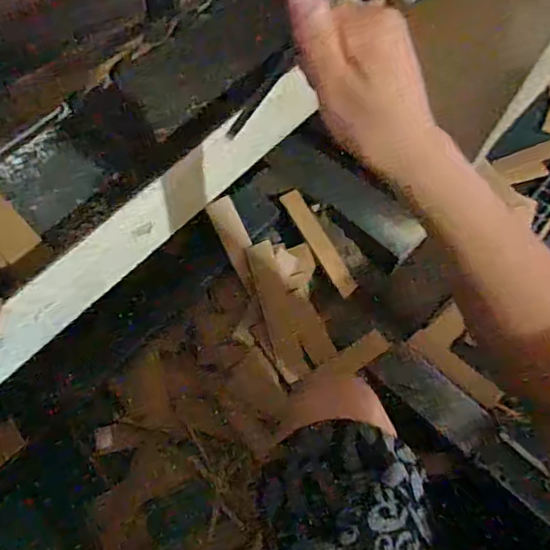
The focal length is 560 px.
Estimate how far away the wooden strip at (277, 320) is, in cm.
87.6
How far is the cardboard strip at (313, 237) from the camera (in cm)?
89.7
